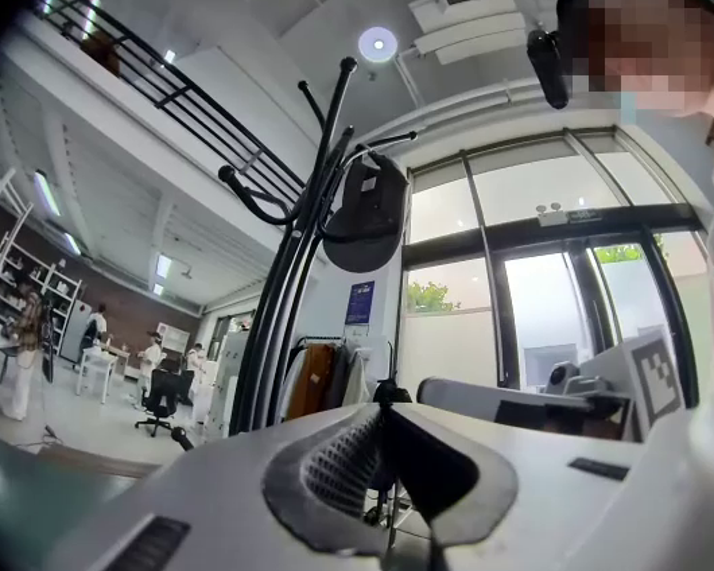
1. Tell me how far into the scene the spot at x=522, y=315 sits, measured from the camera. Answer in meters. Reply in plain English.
Depth: 1.31 m.
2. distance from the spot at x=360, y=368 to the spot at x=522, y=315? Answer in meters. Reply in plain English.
About 1.34 m apart.
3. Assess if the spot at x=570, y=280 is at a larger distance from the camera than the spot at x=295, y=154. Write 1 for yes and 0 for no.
0
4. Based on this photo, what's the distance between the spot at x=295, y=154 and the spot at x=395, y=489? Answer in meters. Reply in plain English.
Estimated: 4.06 m.
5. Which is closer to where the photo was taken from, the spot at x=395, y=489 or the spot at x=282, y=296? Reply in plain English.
That would be the spot at x=282, y=296.
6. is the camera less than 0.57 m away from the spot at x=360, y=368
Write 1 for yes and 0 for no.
0
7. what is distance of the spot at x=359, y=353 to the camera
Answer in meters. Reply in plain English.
I'd estimate 1.39 m.
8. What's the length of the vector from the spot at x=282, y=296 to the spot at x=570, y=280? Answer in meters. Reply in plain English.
~2.04 m
